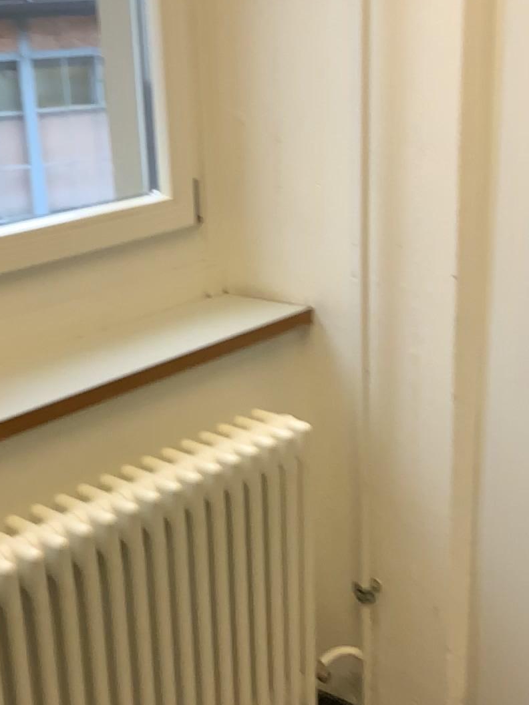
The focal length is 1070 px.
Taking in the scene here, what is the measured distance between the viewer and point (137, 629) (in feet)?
5.50

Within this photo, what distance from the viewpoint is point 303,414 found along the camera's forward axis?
208 cm

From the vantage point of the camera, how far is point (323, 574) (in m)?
2.18

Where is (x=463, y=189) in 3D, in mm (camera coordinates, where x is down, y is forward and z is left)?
(-268, 1799, -327)

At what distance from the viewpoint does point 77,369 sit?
1725mm

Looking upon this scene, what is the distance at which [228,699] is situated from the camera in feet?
6.24

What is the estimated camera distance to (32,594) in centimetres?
150

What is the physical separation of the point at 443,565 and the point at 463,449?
244 millimetres

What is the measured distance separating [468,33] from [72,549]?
3.30 feet

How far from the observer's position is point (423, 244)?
186 cm

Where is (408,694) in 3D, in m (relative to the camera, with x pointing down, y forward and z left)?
(0.69, 2.17, -0.29)

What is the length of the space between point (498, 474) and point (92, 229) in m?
0.85

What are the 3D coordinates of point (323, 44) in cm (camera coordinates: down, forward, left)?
(-53, 187, -10)

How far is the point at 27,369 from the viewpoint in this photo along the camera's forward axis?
1.80 m

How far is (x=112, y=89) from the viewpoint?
7.11 ft
